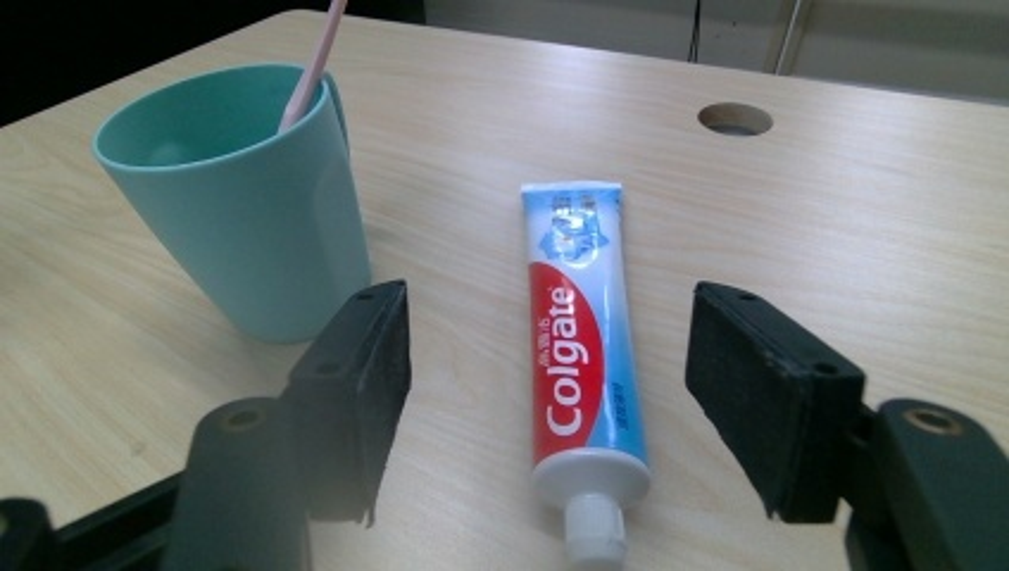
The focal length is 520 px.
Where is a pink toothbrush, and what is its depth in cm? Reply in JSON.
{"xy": [310, 84], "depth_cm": 20.5}
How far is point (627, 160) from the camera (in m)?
0.333
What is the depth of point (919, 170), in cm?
30.5
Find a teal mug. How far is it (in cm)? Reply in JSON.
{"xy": [239, 191], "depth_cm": 17.6}
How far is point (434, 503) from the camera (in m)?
0.183
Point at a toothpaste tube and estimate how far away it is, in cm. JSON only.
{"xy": [591, 472], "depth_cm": 15.4}
